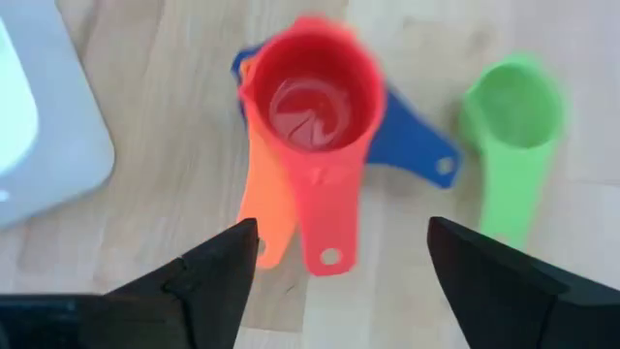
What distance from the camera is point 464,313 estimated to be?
85 mm

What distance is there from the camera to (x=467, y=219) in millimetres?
229

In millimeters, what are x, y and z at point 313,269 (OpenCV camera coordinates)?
(1, 50, 171)

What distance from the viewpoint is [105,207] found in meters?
0.21

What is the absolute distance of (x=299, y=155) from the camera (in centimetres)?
16.4

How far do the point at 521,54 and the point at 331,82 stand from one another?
17.7 centimetres

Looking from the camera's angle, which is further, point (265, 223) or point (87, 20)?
point (87, 20)

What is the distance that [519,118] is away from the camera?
0.23 meters

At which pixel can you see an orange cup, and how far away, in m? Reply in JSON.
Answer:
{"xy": [265, 209], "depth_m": 0.174}

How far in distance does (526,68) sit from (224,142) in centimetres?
21.9

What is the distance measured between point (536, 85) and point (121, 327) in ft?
0.89

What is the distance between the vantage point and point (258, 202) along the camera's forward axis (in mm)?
175

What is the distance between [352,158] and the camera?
6.58 inches

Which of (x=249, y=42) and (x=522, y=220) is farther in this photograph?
(x=249, y=42)

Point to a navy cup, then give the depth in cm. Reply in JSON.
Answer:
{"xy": [412, 143], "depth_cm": 19.1}

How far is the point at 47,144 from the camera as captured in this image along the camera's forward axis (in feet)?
0.49

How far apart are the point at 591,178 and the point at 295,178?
237 mm

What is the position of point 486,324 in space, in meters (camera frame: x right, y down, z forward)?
(0.043, 0.036, 0.076)

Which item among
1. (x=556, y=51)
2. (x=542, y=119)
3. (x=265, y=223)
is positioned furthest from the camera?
(x=556, y=51)
